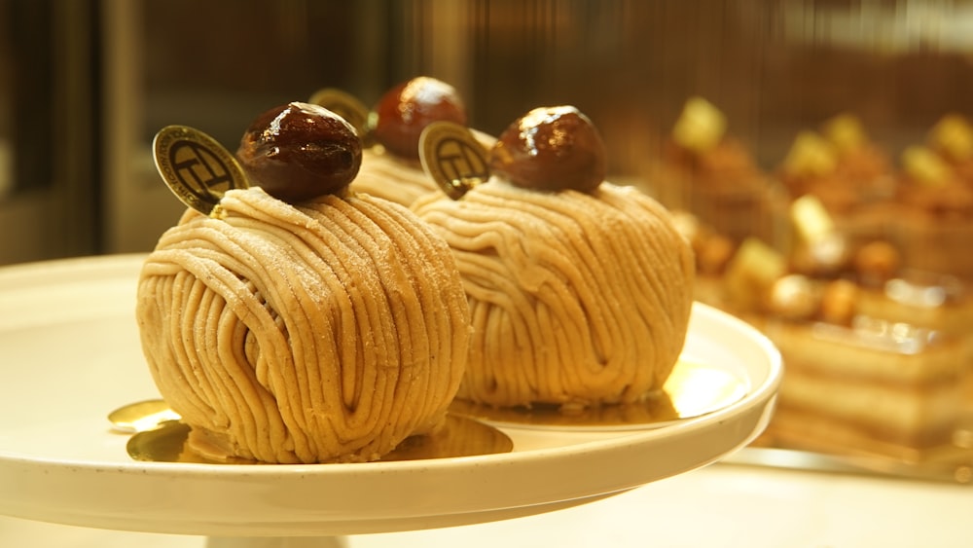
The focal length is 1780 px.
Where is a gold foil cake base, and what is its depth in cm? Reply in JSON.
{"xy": [410, 449], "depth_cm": 38.7}
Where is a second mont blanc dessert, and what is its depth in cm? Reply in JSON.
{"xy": [565, 274], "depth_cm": 42.3}
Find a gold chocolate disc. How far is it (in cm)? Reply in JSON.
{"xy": [196, 166], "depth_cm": 40.0}
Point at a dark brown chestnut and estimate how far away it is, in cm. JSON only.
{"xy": [300, 152], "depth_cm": 37.8}
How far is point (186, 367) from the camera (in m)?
0.376
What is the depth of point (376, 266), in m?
0.377
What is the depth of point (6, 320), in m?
0.478
